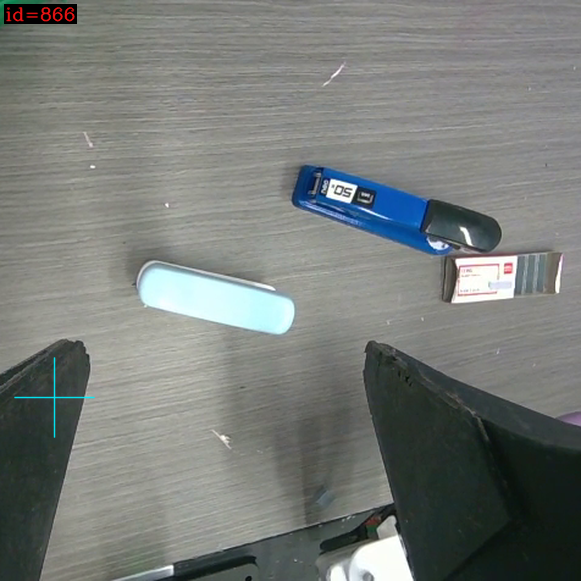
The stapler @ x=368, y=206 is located 22.4 centimetres from the end effector's fingertips.
